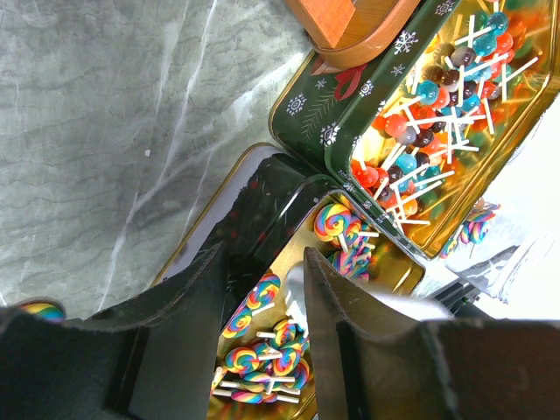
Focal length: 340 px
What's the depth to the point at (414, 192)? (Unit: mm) 267
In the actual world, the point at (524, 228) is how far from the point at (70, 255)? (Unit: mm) 375
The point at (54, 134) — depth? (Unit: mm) 120
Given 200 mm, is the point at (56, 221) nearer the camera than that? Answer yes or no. yes
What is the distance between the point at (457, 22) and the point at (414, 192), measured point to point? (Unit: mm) 118
